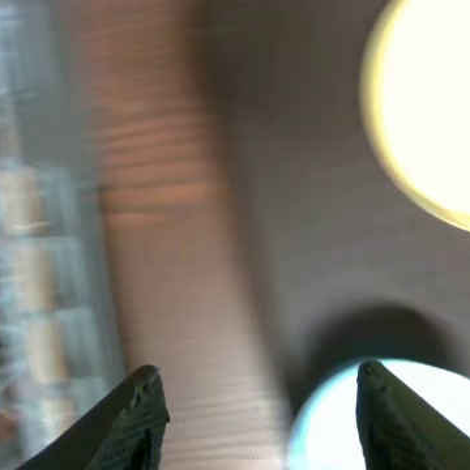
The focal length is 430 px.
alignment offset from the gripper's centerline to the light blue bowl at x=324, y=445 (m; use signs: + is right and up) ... (0.050, -0.178)
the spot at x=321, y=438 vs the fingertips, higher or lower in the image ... lower
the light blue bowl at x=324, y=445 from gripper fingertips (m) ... 0.221
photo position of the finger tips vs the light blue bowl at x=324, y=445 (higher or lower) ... higher
